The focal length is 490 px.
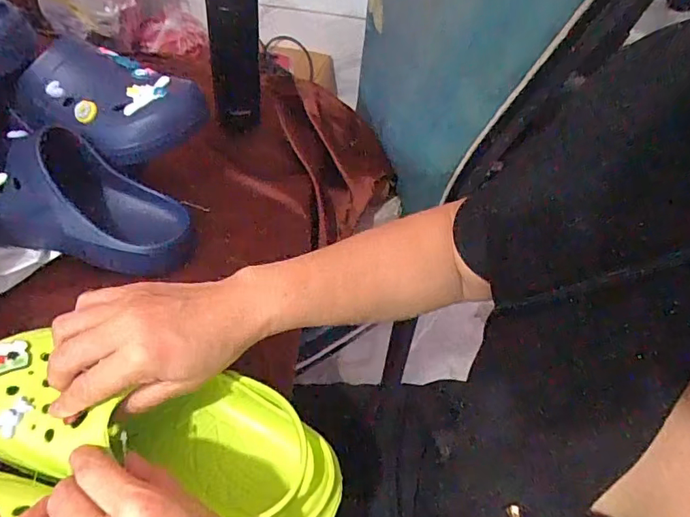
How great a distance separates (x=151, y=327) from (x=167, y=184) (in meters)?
0.270

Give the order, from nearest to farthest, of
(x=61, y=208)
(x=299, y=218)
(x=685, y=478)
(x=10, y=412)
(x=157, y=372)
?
(x=685, y=478) → (x=157, y=372) → (x=10, y=412) → (x=61, y=208) → (x=299, y=218)

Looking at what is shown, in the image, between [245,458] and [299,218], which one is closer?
[245,458]

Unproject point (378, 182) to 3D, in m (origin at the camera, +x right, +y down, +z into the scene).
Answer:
(0.047, -0.106, 0.676)

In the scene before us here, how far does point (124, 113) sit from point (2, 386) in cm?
28.4

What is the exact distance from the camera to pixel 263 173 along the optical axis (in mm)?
615

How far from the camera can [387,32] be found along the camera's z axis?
2.180 feet

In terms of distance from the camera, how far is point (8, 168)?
1.569ft

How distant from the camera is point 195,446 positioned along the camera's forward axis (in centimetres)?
38.9

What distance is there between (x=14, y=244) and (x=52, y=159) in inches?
3.70

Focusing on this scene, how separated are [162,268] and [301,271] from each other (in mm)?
213

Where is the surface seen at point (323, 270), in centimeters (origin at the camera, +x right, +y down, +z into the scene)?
(-1.8, 0.9, 39.6)

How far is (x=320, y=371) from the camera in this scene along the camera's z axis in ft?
1.840

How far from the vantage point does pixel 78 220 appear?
1.552ft

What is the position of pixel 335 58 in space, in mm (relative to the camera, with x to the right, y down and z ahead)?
(-32, -690, 1644)

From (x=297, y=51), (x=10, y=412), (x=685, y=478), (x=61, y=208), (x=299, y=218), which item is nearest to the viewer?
(x=685, y=478)

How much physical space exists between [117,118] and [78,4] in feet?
2.910

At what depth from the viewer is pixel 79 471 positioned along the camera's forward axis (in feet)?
0.920

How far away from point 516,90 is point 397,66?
0.219 m

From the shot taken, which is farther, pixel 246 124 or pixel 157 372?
pixel 246 124

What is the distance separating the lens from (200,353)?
1.077 feet

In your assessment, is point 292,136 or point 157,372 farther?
point 292,136

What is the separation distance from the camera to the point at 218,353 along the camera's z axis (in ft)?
1.110
